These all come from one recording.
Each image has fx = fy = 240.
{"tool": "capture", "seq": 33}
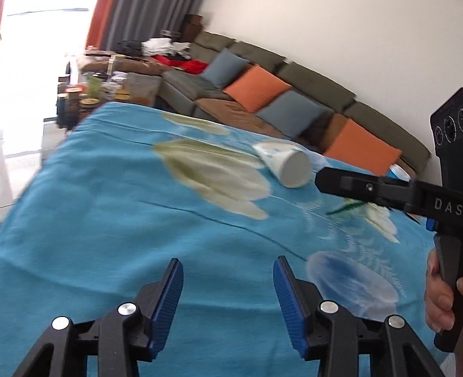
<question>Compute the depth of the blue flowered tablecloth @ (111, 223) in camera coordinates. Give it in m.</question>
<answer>0.17 m</answer>
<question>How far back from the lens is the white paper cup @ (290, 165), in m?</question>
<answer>0.30 m</answer>
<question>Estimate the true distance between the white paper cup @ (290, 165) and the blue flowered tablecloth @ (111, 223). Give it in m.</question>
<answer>0.23 m</answer>
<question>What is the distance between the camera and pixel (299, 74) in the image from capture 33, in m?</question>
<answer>1.77 m</answer>
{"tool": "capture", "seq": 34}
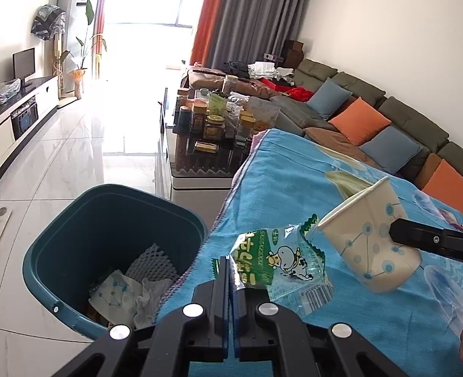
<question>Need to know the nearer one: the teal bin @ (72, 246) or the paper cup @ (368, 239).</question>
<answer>the paper cup</answer>
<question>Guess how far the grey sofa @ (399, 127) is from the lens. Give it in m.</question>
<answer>1.52 m</answer>
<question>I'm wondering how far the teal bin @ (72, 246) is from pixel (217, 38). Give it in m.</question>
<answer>3.53 m</answer>
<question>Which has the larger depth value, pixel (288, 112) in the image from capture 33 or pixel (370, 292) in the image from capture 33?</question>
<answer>pixel (288, 112) in the image from capture 33</answer>
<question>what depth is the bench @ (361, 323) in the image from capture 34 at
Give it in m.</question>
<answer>0.16 m</answer>
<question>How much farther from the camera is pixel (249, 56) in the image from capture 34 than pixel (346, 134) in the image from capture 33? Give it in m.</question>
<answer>1.86 m</answer>
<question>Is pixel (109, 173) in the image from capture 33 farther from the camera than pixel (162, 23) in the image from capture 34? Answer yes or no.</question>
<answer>no</answer>
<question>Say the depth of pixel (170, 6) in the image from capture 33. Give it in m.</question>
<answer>2.65 m</answer>
